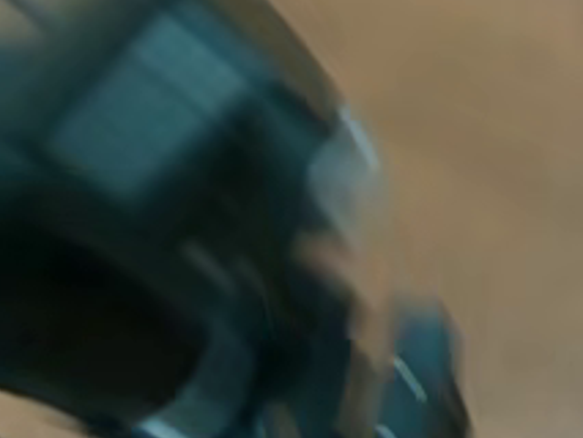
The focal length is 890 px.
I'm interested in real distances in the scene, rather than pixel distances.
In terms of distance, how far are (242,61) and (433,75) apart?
2.016 feet

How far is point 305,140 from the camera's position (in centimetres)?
20.0

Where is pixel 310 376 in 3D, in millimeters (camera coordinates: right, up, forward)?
(6, -50, 277)

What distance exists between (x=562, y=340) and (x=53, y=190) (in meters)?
0.447

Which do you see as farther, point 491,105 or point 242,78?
point 491,105

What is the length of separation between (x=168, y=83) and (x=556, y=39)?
641mm

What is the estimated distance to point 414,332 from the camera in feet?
0.987

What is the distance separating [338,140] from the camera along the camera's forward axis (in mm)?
201

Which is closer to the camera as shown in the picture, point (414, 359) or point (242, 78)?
point (242, 78)

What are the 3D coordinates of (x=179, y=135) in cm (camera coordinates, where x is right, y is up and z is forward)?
(-2.5, 1.8, 19.6)

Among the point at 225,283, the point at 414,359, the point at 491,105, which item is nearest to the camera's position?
the point at 225,283

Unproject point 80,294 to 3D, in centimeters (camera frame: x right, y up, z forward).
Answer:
(-5.1, -1.8, 21.2)

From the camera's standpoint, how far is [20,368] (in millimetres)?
213

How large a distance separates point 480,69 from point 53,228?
2.053 feet

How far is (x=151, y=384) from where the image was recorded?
0.782ft

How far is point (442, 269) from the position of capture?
639 millimetres

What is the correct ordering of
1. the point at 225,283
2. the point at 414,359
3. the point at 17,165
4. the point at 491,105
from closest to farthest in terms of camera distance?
the point at 17,165 → the point at 225,283 → the point at 414,359 → the point at 491,105

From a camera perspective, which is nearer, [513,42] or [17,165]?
[17,165]

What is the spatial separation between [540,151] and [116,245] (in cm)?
53.8

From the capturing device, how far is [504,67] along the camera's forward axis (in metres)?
0.767

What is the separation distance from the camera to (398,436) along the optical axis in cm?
28.0

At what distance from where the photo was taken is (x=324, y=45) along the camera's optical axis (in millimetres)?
860

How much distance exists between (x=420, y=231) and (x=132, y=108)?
0.495 metres
